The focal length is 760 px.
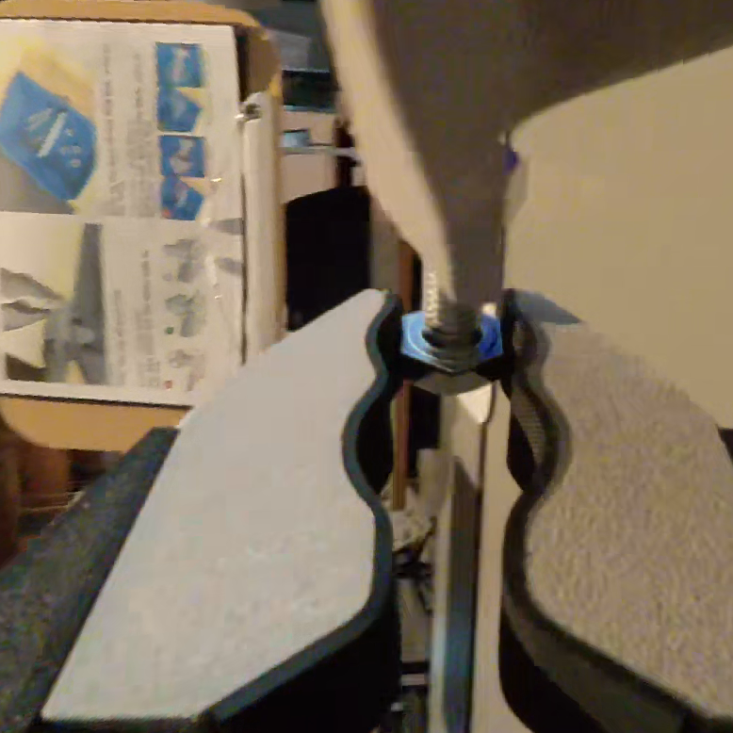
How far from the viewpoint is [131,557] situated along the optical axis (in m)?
0.081

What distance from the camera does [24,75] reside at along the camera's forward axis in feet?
1.951

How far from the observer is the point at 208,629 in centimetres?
7.3

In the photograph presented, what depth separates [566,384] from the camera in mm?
102

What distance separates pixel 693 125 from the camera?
0.235 m

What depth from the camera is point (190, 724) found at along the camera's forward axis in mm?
65

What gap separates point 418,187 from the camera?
7.9 centimetres

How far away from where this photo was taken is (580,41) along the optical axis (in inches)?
2.69
